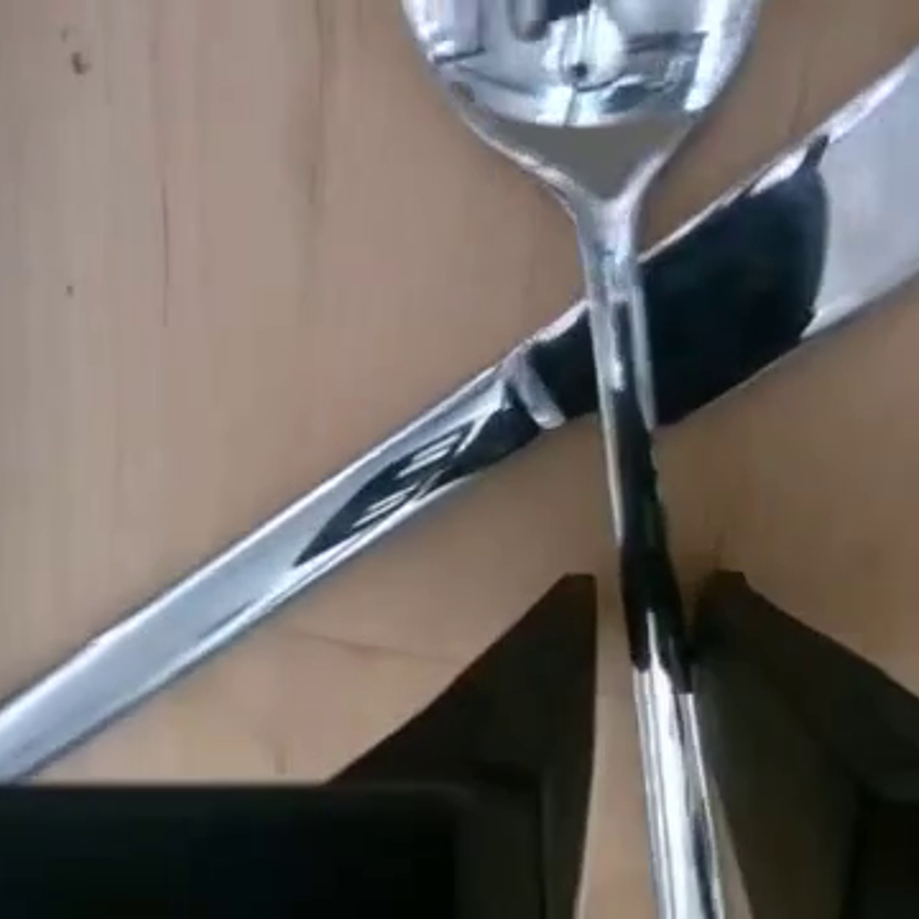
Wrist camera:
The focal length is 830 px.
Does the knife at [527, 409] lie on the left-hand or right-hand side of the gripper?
Left
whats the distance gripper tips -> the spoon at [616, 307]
Around 0.041 m
